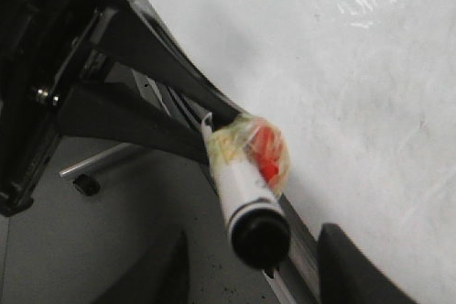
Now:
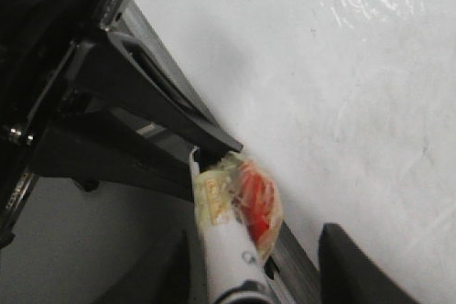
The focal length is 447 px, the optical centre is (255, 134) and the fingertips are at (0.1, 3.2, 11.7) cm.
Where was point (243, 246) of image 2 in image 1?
[256, 177]
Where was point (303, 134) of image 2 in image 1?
[307, 114]
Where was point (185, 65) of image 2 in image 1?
[193, 54]
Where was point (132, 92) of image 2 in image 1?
[148, 57]
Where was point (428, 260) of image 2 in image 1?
[423, 228]
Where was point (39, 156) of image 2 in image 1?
[64, 115]
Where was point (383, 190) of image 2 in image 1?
[381, 163]
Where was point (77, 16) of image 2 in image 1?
out of view
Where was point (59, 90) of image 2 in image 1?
[82, 55]
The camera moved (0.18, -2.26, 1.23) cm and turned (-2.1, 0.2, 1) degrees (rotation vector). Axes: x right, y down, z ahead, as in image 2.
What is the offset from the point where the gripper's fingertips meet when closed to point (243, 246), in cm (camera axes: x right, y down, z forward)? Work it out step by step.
In image 1: (256, 177)
Lens distortion: small
Without the rotation = (256, 177) rotated by (2.1, -0.2, -1) degrees = (255, 161)
Disparity in y = 161 − 246 = -85 px
Pixels from centre = 161 − 134 = 27 px
Depth = (focal length × move down − pixels from centre × move ahead) ÷ disparity = (447 × (-2.26) − 27 × 1.23) ÷ (-85) = (-1010.22 − 33.21) ÷ (-85) = -1043.43 ÷ (-85) = 12.3 cm
Right of the camera = (x − centre x) × depth ÷ focal length = (243 − 255) × 12.3 ÷ 447 = -0.3 cm
Down from the camera = (y − centre y) × depth ÷ focal length = (246 − 134) × 12.3 ÷ 447 = 3.1 cm
From the fingertips = (right, down, depth) − fingertips = (-0.3, 3.1, 12.3) − (0.1, 3.2, 11.7) = (-0.4, -0.1, 0.6) cm
Between the fingers? yes
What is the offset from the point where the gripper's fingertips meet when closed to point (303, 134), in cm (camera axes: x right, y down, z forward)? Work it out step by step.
In image 1: (307, 114)
Lens distortion: small
Without the rotation = (307, 114) rotated by (2.1, -0.2, -1) degrees = (305, 97)
Disparity in y = 97 − 134 = -37 px
Pixels from centre = 97 − 134 = -37 px
Depth = (focal length × move down − pixels from centre × move ahead) ÷ disparity = (447 × (-2.26) − (-37) × 1.23) ÷ (-37) = (-1010.22 − (-45.51)) ÷ (-37) = -964.71 ÷ (-37) = 26.1 cm
Right of the camera = (x − centre x) × depth ÷ focal length = (303 − 255) × 26.1 ÷ 447 = 2.8 cm
Down from the camera = (y − centre y) × depth ÷ focal length = (134 − 134) × 26.1 ÷ 447 = 0.0 cm
From the fingertips = (right, down, depth) − fingertips = (2.8, 0.0, 26.1) − (0.1, 3.2, 11.7) = (2.7, -3.2, 14.4) cm
Between the fingers? no
